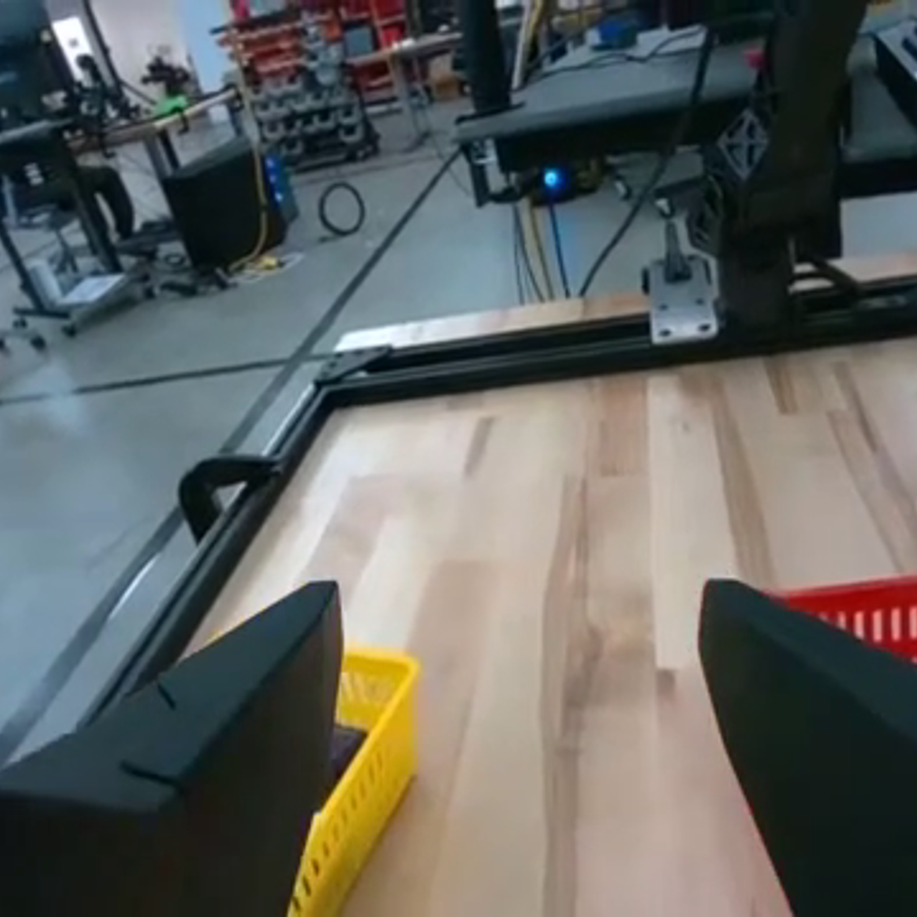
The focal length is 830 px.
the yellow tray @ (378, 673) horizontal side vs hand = left
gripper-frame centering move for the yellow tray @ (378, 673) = left: 4.3 cm, down: 15.3 cm
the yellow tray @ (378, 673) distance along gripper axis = 21.1 cm
